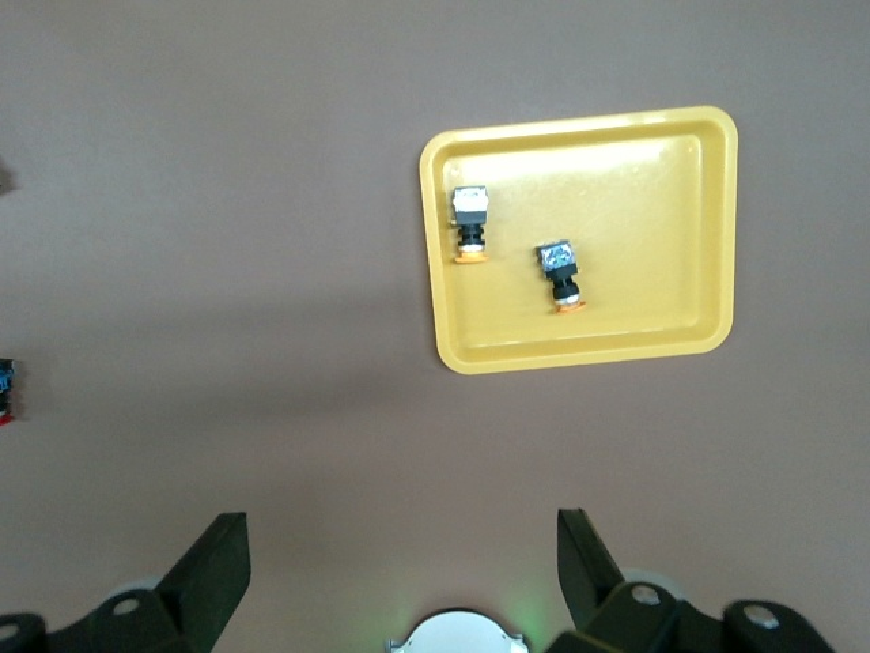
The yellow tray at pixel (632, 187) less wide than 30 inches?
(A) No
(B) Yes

B

